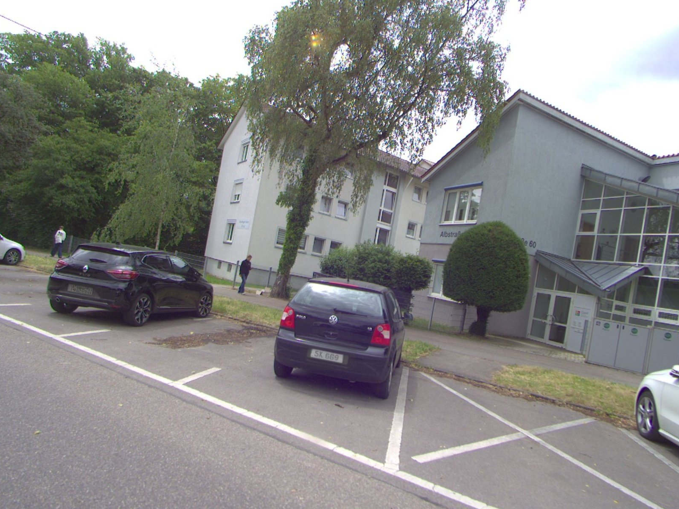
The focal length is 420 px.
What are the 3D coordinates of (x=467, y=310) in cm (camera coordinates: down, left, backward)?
(199, -471, -1523)

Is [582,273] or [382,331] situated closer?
[382,331]

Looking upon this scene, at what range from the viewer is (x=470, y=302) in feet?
44.6

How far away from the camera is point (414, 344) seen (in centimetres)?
989

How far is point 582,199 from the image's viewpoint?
730 inches

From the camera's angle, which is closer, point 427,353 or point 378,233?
point 427,353

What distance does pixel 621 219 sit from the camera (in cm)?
1995

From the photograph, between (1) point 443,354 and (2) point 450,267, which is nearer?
(1) point 443,354

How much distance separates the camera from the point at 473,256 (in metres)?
13.8

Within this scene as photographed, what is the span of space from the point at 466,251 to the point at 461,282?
3.41 ft

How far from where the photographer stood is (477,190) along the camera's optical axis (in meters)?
18.6

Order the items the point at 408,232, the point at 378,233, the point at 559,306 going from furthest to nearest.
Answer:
the point at 408,232, the point at 378,233, the point at 559,306

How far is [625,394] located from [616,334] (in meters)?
4.84

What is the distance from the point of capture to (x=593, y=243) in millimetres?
18773

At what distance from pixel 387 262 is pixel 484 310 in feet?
12.6

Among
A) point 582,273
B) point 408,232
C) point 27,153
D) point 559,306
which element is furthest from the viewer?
point 408,232

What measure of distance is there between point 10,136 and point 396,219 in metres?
22.0

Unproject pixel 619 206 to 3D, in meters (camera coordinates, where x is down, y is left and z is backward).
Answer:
(-2.22, -13.49, -19.86)

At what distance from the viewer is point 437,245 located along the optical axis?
20.1 metres

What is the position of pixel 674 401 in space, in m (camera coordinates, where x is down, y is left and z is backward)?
(1.74, -4.12, -4.99)

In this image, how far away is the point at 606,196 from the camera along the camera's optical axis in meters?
17.7

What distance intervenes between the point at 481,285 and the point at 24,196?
2756cm

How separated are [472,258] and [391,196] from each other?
1697cm
